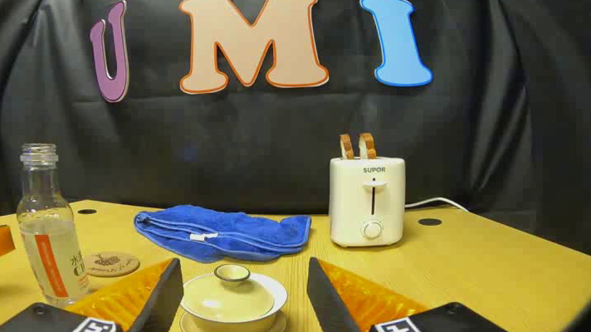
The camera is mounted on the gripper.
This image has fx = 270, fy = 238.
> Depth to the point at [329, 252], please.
467 millimeters
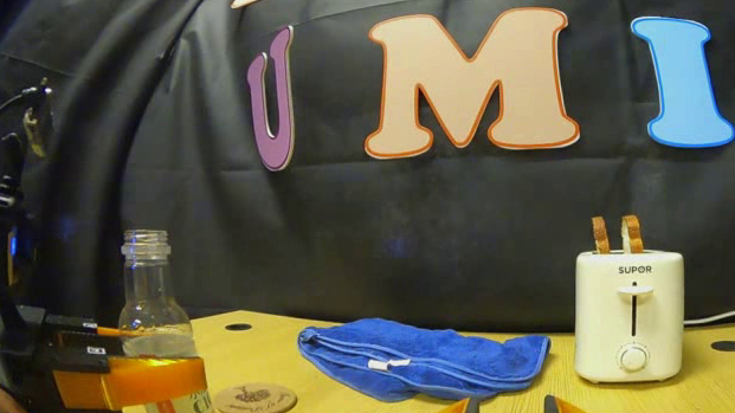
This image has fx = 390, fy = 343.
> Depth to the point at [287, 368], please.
504 millimeters
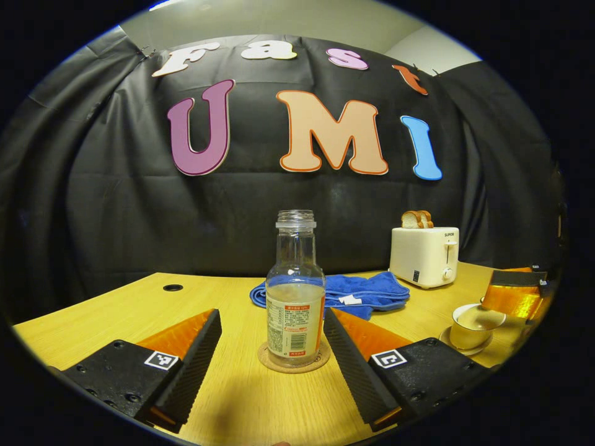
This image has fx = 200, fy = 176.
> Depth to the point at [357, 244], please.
568 millimeters
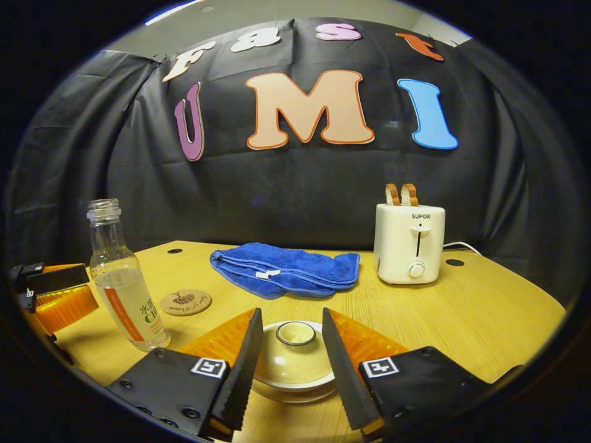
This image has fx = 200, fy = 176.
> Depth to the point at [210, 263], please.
487 millimeters
